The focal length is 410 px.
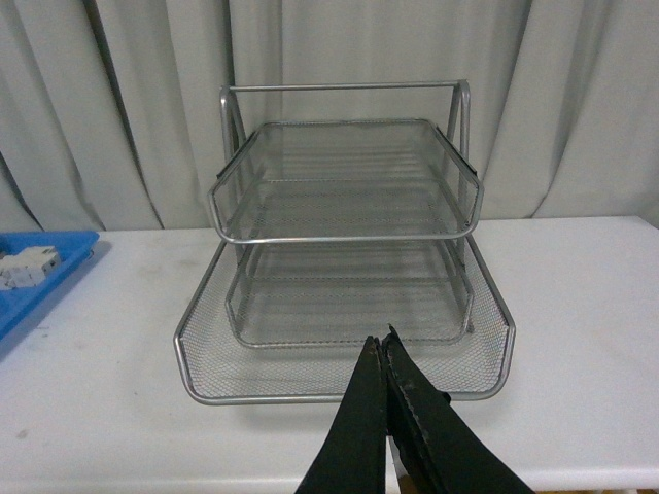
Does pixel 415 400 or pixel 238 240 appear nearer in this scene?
pixel 415 400

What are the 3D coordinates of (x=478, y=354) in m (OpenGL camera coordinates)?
(0.119, -0.082, -0.327)

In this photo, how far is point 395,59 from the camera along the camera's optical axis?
0.58m

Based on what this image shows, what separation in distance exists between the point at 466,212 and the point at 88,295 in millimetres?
512

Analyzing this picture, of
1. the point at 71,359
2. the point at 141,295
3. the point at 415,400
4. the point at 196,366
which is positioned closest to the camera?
the point at 415,400

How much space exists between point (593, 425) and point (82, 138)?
74.6cm

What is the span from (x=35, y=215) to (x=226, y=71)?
1.383ft

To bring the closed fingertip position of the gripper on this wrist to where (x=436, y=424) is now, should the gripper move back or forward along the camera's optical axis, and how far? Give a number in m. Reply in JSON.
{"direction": "back", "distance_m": 0.032}

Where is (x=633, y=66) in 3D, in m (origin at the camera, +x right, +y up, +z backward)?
(0.427, 0.261, -0.571)

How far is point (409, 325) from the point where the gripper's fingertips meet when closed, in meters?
0.41

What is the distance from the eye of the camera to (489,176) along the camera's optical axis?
66.8 cm

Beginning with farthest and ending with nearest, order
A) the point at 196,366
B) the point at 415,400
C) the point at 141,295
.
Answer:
the point at 141,295 > the point at 196,366 > the point at 415,400

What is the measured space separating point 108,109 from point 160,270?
25.1cm

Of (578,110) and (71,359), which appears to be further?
(578,110)

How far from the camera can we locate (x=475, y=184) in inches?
15.38

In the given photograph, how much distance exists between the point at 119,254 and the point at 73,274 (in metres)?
0.07

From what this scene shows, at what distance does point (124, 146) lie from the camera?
0.64 meters

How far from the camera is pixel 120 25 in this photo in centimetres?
54.2

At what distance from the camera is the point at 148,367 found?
0.45 m

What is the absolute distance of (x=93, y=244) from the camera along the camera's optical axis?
2.120 ft

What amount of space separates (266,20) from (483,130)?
1.170 feet

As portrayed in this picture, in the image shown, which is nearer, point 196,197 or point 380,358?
point 380,358

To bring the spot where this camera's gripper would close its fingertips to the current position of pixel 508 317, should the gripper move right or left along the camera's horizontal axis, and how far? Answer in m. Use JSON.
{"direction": "right", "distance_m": 0.124}

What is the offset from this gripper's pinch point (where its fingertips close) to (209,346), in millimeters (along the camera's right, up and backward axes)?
(-109, -56, -242)

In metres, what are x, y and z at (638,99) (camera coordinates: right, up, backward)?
(0.454, 0.225, -0.597)

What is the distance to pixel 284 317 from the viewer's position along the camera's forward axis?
514 millimetres

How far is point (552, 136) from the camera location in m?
0.63
